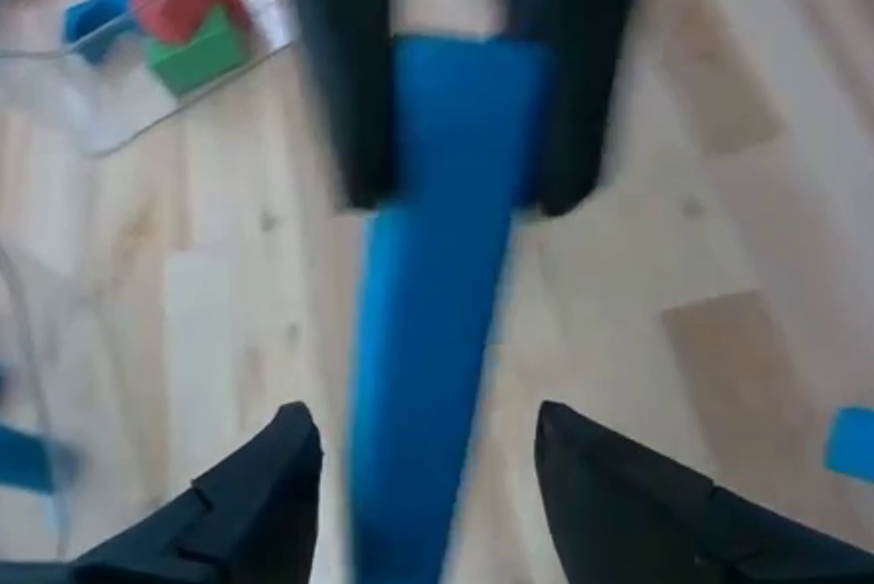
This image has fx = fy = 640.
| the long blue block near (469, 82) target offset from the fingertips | right by 0.0 centimeters, up by 5.7 centimeters, back by 2.8 centimeters |
